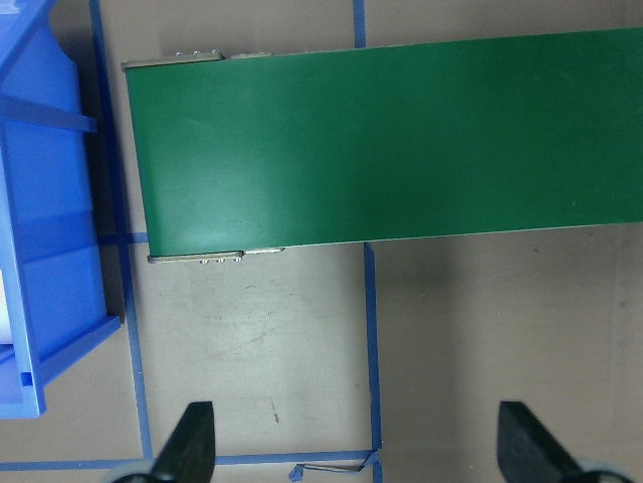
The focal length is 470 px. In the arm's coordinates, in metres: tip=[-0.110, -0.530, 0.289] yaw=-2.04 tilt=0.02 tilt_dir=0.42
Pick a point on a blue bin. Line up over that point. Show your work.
Blue bin: at (54, 319)
Where the gripper would land: (344, 271)
Error right in the picture: about -0.235 m
Error up in the picture: about -0.021 m
Picture right, in the arm's axes = (cos(yaw), sin(yaw)) = (cos(-2.04), sin(-2.04)) = (-0.452, -0.892)
Picture up, in the arm's axes = (-sin(yaw), cos(yaw)) = (0.892, -0.452)
Move = error right * picture right + error up * picture up = -0.235 * (-0.452, -0.892) + (-0.021) * (0.892, -0.452) = (0.087, 0.219) m
Target = tip + move = (-0.110, -0.530) + (0.087, 0.219) = (-0.023, -0.311) m
Distance to move = sqrt(0.087^2 + 0.219^2) = 0.236 m
Lined up before the move (within 0.02 m)? 0.236 >= 0.02, so no
